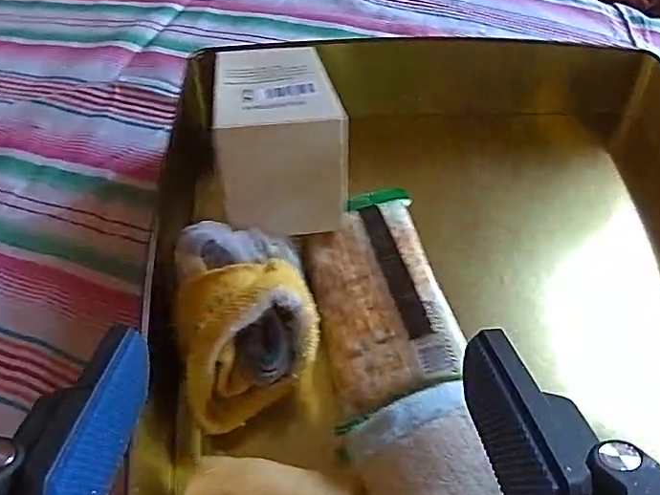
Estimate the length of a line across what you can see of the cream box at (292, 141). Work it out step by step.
Actual span ≈ 5.1 cm
Edge pixels: (210, 141), (347, 141)
Span in the image = 347 − 210 = 137 px
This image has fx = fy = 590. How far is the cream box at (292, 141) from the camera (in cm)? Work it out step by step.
Distance = focal length × actual span ÷ span in the image = 590 × 5.1 ÷ 137 = 22.0 cm
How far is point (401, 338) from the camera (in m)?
0.20
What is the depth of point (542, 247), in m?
0.26
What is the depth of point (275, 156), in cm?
22.0
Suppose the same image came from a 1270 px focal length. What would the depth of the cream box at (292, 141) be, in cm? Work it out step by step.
Distance = focal length × actual span ÷ span in the image = 1270 × 5.1 ÷ 137 = 47.3 cm
